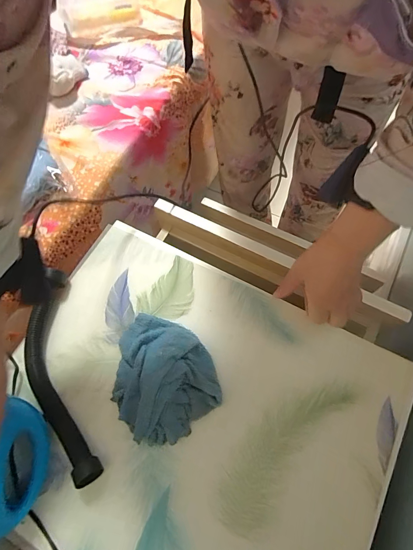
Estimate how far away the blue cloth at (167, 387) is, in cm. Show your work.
Endpoints: (156, 316), (156, 445)
Real size ≈ 16.7 cm
Apparent size = 445 - 316 = 129 px
Focal length ≈ 320 px
Distance = focal length × real size / apparent size = 320 × 16.7 / 129 = 41.4 cm
